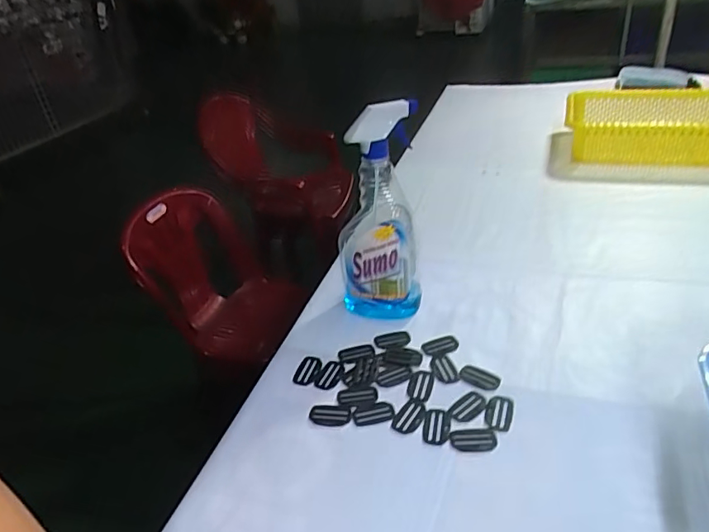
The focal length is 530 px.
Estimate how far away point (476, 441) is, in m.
0.542
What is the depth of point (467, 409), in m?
0.577
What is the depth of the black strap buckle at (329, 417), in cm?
58.6
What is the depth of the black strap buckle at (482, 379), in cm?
61.6
